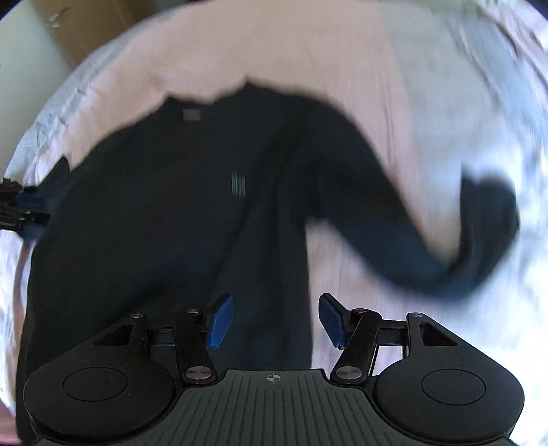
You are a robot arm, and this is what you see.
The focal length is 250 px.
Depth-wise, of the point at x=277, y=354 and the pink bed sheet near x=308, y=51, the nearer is the point at x=277, y=354.
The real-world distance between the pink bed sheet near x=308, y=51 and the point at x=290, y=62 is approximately 61 mm.
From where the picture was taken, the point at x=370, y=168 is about 251 mm away.
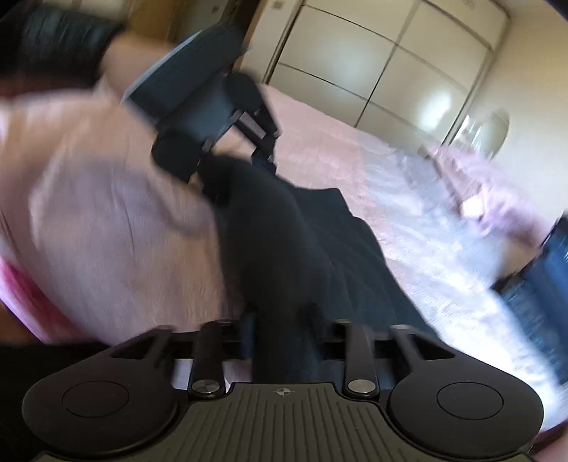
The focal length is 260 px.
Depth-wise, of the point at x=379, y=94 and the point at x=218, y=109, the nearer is the point at x=218, y=109.
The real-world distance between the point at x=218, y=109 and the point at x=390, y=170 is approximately 830 mm.
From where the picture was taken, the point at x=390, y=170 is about 886 mm away.
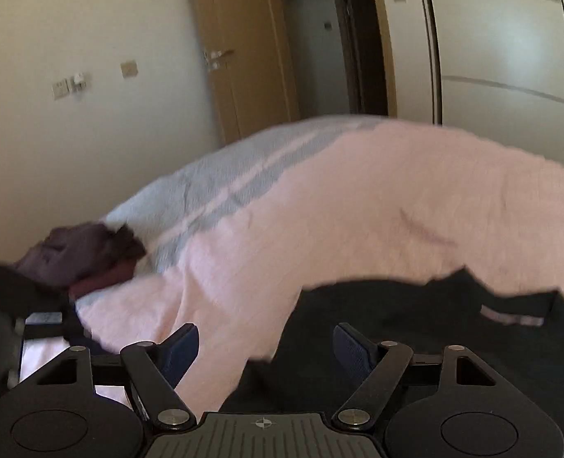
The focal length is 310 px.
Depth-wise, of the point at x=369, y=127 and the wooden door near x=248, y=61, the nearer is the point at x=369, y=127.
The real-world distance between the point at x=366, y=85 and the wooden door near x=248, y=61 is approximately 1091 mm.
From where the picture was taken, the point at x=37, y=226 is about 1075 mm away.
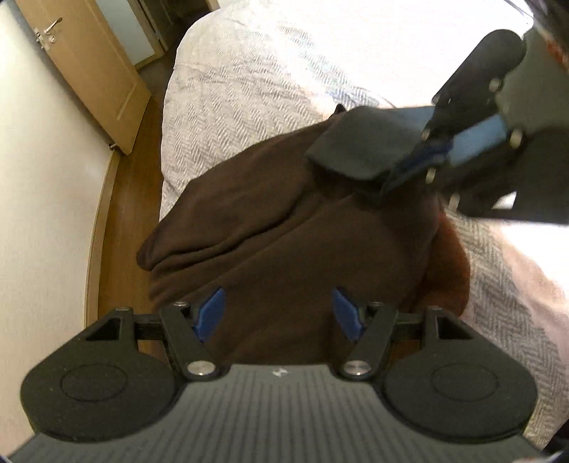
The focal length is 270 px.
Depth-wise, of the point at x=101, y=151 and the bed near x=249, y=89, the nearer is the bed near x=249, y=89.
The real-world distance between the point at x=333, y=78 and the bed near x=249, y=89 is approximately 151 mm.
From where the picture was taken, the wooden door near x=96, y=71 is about 1055 mm away.
